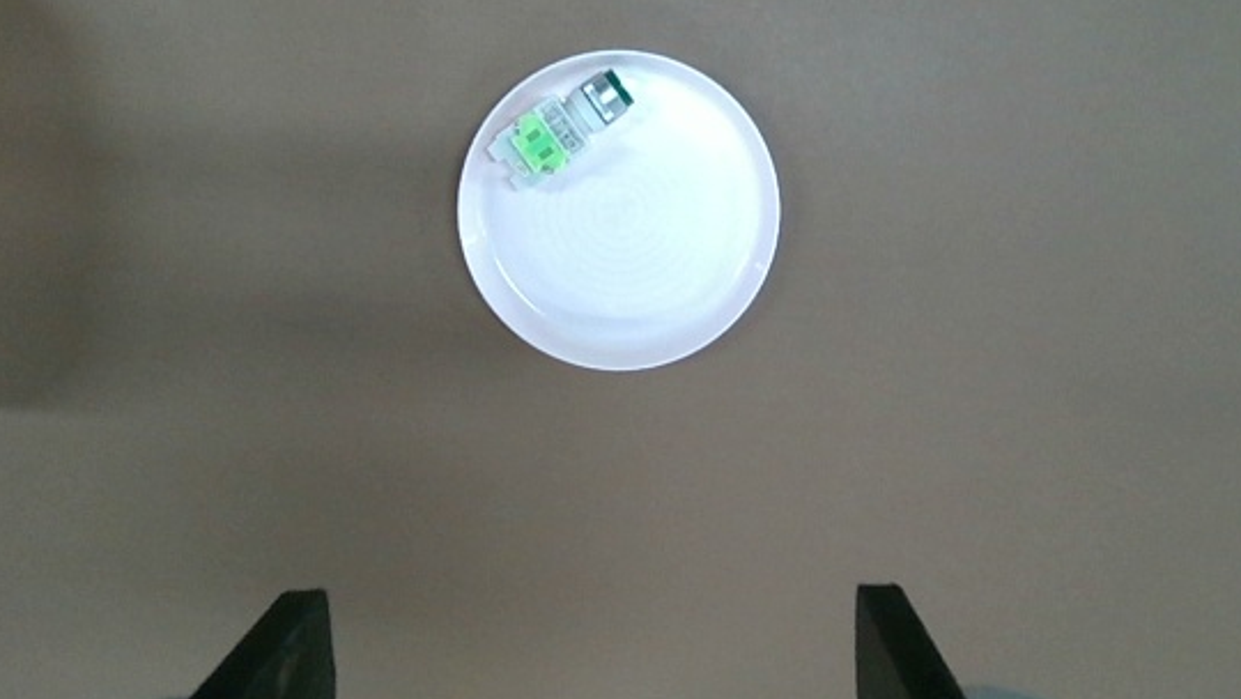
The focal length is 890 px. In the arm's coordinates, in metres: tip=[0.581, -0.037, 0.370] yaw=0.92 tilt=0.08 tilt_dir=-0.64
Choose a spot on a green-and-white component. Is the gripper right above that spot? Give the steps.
Green-and-white component: pixel (552, 132)
Where the gripper would land: (627, 261)
Gap right in the picture ≈ -0.039 m
Gap up in the picture ≈ 0.077 m
Picture right, in the arm's axes = (cos(yaw), sin(yaw)) = (cos(0.92), sin(0.92)) = (0.606, 0.796)
Picture up, in the arm's axes = (-sin(yaw), cos(yaw)) = (-0.796, 0.606)
Move = gap right × picture right + gap up × picture up = -0.039 × (0.606, 0.796) + 0.077 × (-0.796, 0.606) = (-0.085, 0.016) m
New position = tip + move = (0.581, -0.037) + (-0.085, 0.016) = (0.496, -0.021) m
Distance to move = √((-0.085)² + 0.016²) = 0.086 m
Lined up (within 0.02 m)? 0.086 ≥ 0.02, so no
